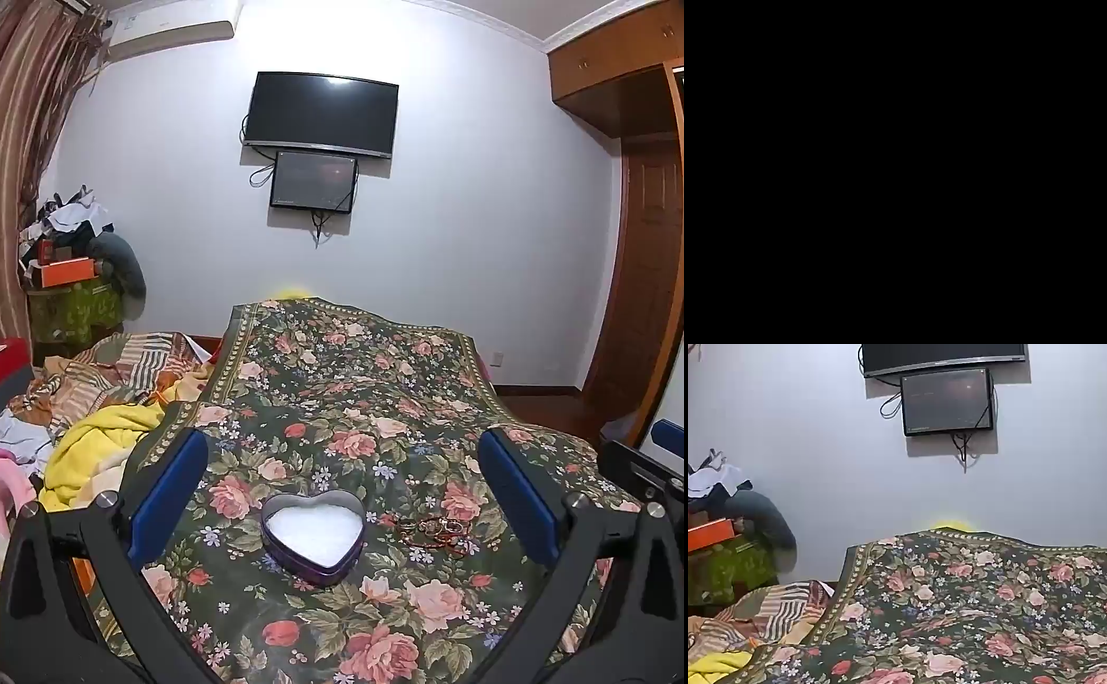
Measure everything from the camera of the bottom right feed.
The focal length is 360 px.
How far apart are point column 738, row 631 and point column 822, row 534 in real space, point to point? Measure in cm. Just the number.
91.3
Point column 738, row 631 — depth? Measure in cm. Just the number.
104.4
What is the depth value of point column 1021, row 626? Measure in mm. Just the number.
643
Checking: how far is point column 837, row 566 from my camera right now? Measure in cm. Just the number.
192.3
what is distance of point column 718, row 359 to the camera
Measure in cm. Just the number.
194.7
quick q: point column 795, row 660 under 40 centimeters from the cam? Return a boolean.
false
